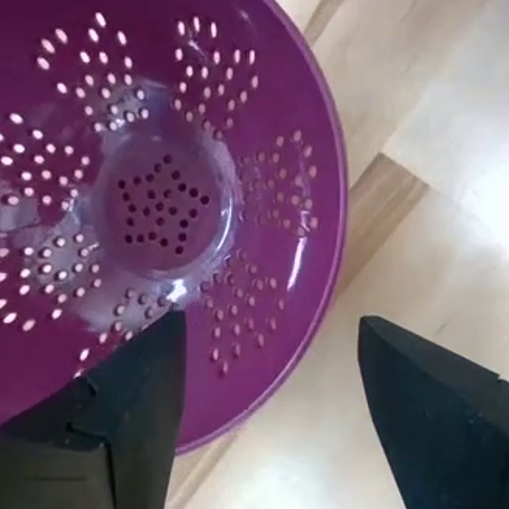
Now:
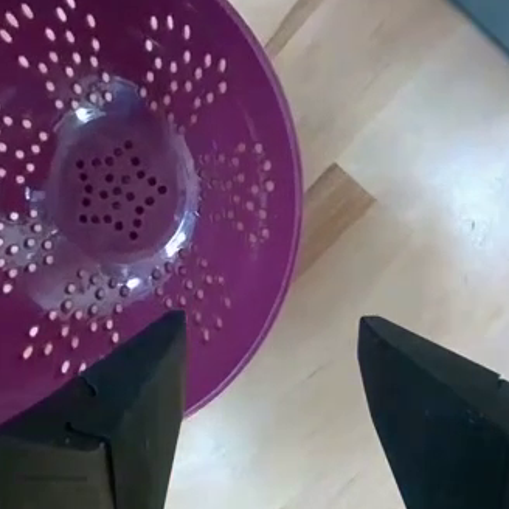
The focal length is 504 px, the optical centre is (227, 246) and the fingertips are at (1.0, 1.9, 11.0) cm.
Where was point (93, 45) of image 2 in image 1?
[126, 63]
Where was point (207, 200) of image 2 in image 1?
[250, 204]
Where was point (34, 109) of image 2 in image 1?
[75, 134]
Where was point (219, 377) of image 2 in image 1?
[268, 381]
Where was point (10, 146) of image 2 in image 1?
[54, 173]
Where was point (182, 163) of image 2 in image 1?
[222, 170]
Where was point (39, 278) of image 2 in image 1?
[88, 301]
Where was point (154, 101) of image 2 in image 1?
[189, 111]
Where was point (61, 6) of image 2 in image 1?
[92, 27]
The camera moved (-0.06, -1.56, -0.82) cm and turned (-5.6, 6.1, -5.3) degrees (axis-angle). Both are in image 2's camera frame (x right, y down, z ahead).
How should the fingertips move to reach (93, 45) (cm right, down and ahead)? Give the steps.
Match in image 1: (126, 63)
Lens distortion: small
With the camera's turn undone = (126, 63) rotated by (5.6, -6.1, 5.3) degrees = (84, -13)
Parallax in y = -13 - 45 = -58 px
Pixels from centre = -13 - 246 = -259 px
Depth = (focal length * move down - pixels from centre * move ahead) / parallax = (504 * (-1.56) - (-259) * (-0.82)) / (-58) = (-786.24 - 212.38) / (-58) = -998.62 / (-58) = 17.2 cm
Right of the camera = (x - centre x) * depth / focal length = (93 - 227) * 17.2 / 504 = -4.6 cm
Down from the camera = (y - centre y) * depth / focal length = (45 - 246) * 17.2 / 504 = -6.9 cm
Offset = (right, down, depth) - fingertips = (-4.6, -6.9, 17.2) - (1.0, 1.9, 11.0) = (-5.6, -8.8, 6.2) cm
Is that point where the fingertips would close? no
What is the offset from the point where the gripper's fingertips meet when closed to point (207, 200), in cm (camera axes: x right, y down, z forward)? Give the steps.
Match in image 1: (250, 204)
Lens distortion: small
With the camera's turn undone = (250, 204) rotated by (5.6, -6.1, 5.3) degrees = (202, 154)
Parallax in y = 154 - 200 = -46 px
Pixels from centre = 154 - 246 = -92 px
Depth = (focal length * move down - pixels from centre * move ahead) / parallax = (504 * (-1.56) - (-92) * (-0.82)) / (-46) = (-786.24 - 75.44) / (-46) = -861.68 / (-46) = 18.7 cm
Right of the camera = (x - centre x) * depth / focal length = (207 - 227) * 18.7 / 504 = -0.7 cm
Down from the camera = (y - centre y) * depth / focal length = (200 - 246) * 18.7 / 504 = -1.7 cm
Offset = (right, down, depth) - fingertips = (-0.7, -1.7, 18.7) - (1.0, 1.9, 11.0) = (-1.7, -3.6, 7.7) cm
Is that point where the fingertips would close? no
